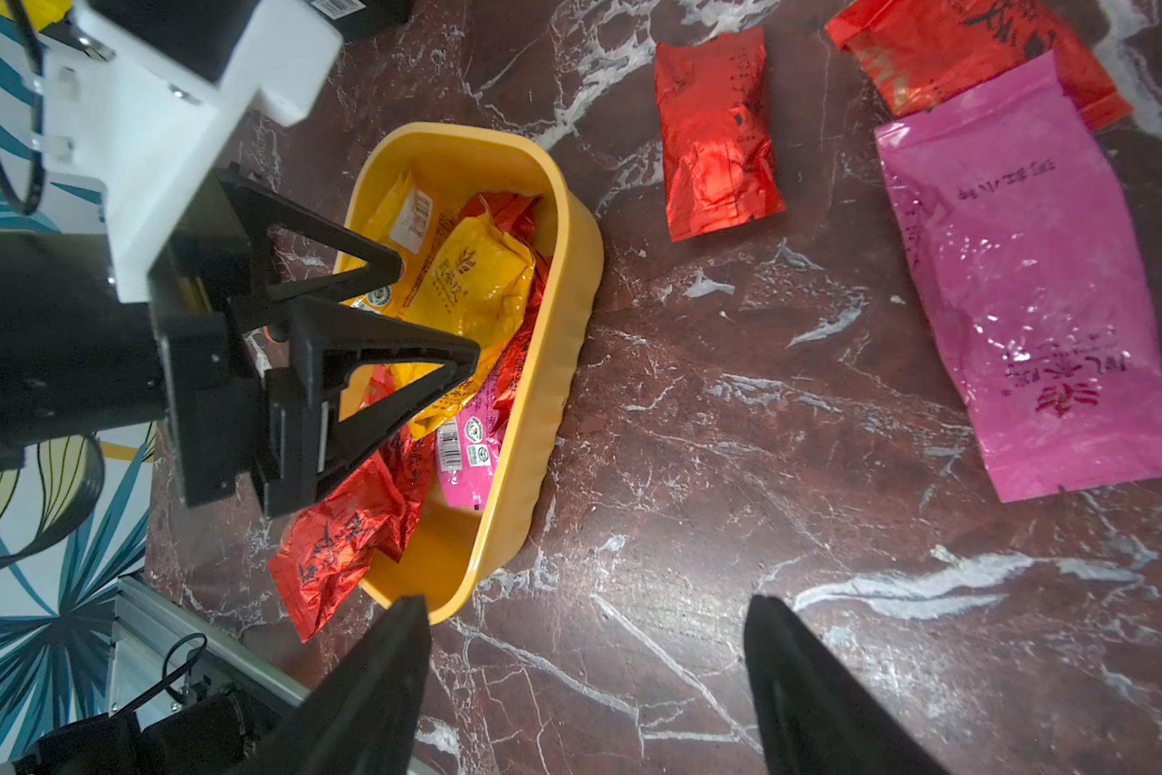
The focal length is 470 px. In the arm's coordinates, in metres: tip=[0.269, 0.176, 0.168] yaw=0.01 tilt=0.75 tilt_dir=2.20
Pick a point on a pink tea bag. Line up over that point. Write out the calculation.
Pink tea bag: at (1025, 262)
Spot straight below the gripper: (735, 500)
Error right in the image ~ 0.106 m
Error up in the image ~ 0.088 m
Image right, in the arm's axes = (cos(yaw), sin(yaw)) = (cos(0.01), sin(0.01)) = (1.000, 0.010)
Image up, in the arm's axes = (-sin(yaw), cos(yaw)) = (-0.010, 1.000)
Move = error right * image right + error up * image up = 0.106 * (1.000, 0.010) + 0.088 * (-0.010, 1.000) = (0.105, 0.089) m
Target = tip + move = (0.269, 0.176) + (0.105, 0.089) = (0.374, 0.265) m
Distance to move = sqrt(0.105**2 + 0.089**2) = 0.138 m
Lined up to begin with (within 0.02 m)? 0.138 >= 0.02, so no
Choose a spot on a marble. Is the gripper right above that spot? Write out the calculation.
Marble: at (768, 460)
Spot straight below the gripper: (735, 500)
Error right in the image ~ 0.016 m
Error up in the image ~ 0.020 m
Image right, in the arm's axes = (cos(yaw), sin(yaw)) = (cos(0.01), sin(0.01)) = (1.000, 0.010)
Image up, in the arm's axes = (-sin(yaw), cos(yaw)) = (-0.010, 1.000)
Move = error right * image right + error up * image up = 0.016 * (1.000, 0.010) + 0.020 * (-0.010, 1.000) = (0.016, 0.020) m
Target = tip + move = (0.269, 0.176) + (0.016, 0.020) = (0.285, 0.196) m
Distance to move = sqrt(0.016**2 + 0.020**2) = 0.026 m
Lined up (within 0.02 m)? 0.026 >= 0.02, so no
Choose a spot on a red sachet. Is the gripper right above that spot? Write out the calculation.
Red sachet: at (721, 190)
Spot straight below the gripper: (735, 500)
Error right in the image ~ 0.004 m
Error up in the image ~ 0.139 m
Image right, in the arm's axes = (cos(yaw), sin(yaw)) = (cos(0.01), sin(0.01)) = (1.000, 0.010)
Image up, in the arm's axes = (-sin(yaw), cos(yaw)) = (-0.010, 1.000)
Move = error right * image right + error up * image up = 0.004 * (1.000, 0.010) + 0.139 * (-0.010, 1.000) = (0.003, 0.139) m
Target = tip + move = (0.269, 0.176) + (0.003, 0.139) = (0.272, 0.315) m
Distance to move = sqrt(0.003**2 + 0.139**2) = 0.139 m
Lined up (within 0.02 m)? 0.139 >= 0.02, so no
